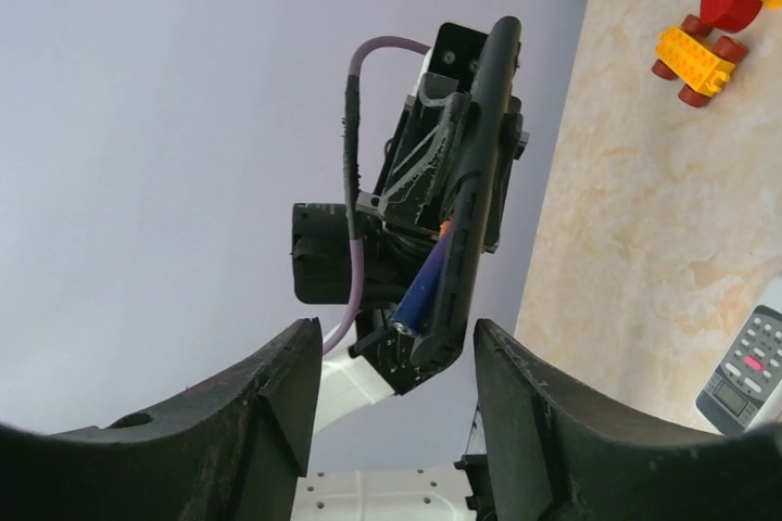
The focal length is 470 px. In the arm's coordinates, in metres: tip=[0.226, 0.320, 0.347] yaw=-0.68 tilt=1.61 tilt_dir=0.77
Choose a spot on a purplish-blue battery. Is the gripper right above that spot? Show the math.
Purplish-blue battery: pixel (421, 291)
Going straight down, the gripper lands at: (396, 328)
Offset right in the picture ≈ 0.013 m
Offset up in the picture ≈ 0.006 m
Picture right, in the arm's axes = (cos(yaw), sin(yaw)) = (cos(-0.68), sin(-0.68)) = (0.778, -0.629)
Picture up, in the arm's axes = (-sin(yaw), cos(yaw)) = (0.629, 0.778)
Move = offset right × picture right + offset up × picture up = 0.013 × (0.778, -0.629) + 0.006 × (0.629, 0.778) = (0.014, -0.004) m
Target = tip + move = (0.226, 0.320) + (0.014, -0.004) = (0.240, 0.316) m
Distance to move = √(0.014² + (-0.004)²) = 0.015 m
Lined up (within 0.02 m)? 0.015 < 0.02, so yes
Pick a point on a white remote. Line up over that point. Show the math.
White remote: pixel (771, 347)
Going straight down, the gripper lands at: (396, 328)
Offset right in the picture ≈ -0.064 m (measured parallel to the ground, though from here the point appears right of the landing spot)
Offset up in the picture ≈ 0.113 m (measured parallel to the ground, though from here the point appears below the landing spot)
Picture right, in the arm's axes = (cos(yaw), sin(yaw)) = (cos(-0.68), sin(-0.68)) = (0.778, -0.629)
Picture up, in the arm's axes = (-sin(yaw), cos(yaw)) = (0.629, 0.778)
Move = offset right × picture right + offset up × picture up = -0.064 × (0.778, -0.629) + 0.113 × (0.629, 0.778) = (0.021, 0.128) m
Target = tip + move = (0.226, 0.320) + (0.021, 0.128) = (0.247, 0.448) m
Distance to move = √(0.021² + 0.128²) = 0.130 m
Already lined up (within 0.02 m)? 0.130 ≥ 0.02, so no
